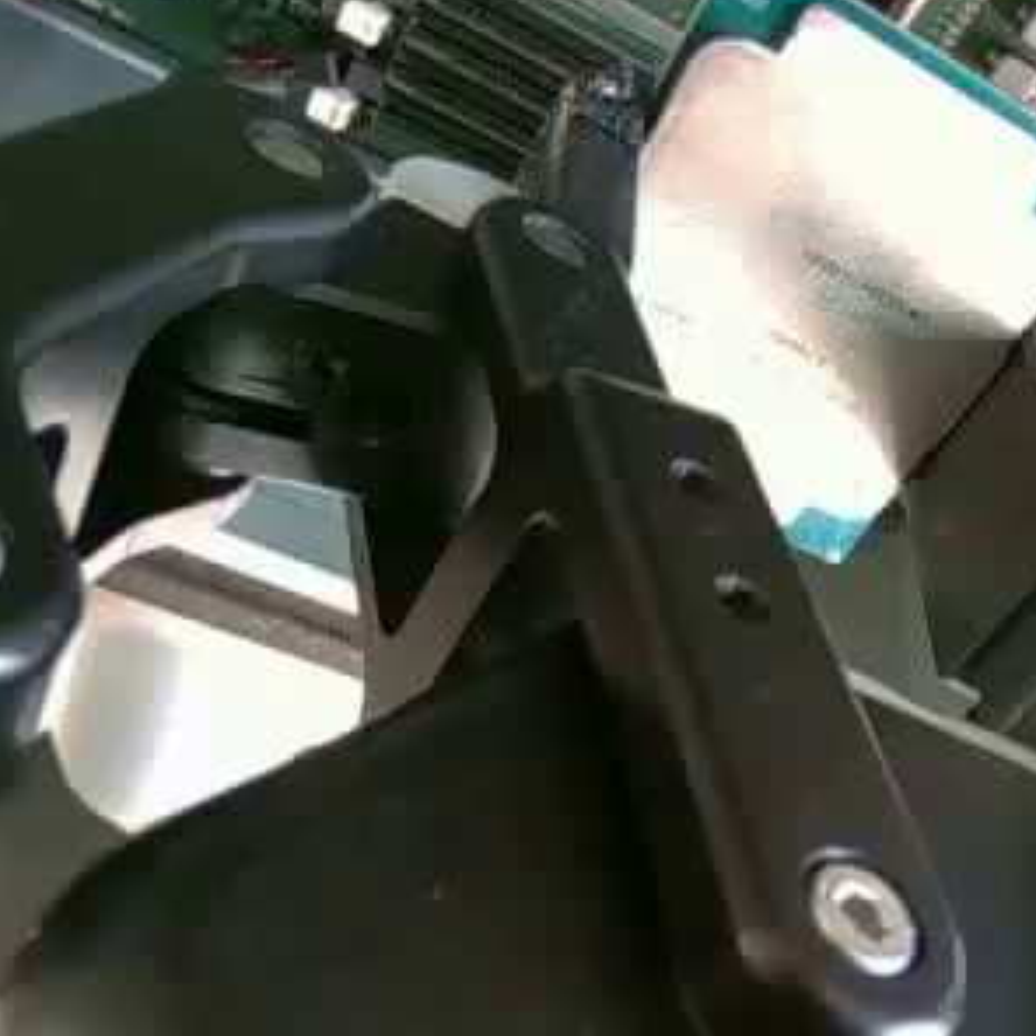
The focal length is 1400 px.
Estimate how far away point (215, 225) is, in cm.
8.7
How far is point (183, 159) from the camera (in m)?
0.090
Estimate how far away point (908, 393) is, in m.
0.144
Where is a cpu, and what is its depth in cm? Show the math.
Pixel: (887, 232)
Opposite edges: (659, 130), (978, 387)
Apparent span = sqrt((978 - 659)^2 + (387 - 130)^2) = 410 px
Real span ≈ 4.1 cm
Distance = focal length * real span / apparent span = 1400 * 4.1 / 410 = 14.0 cm
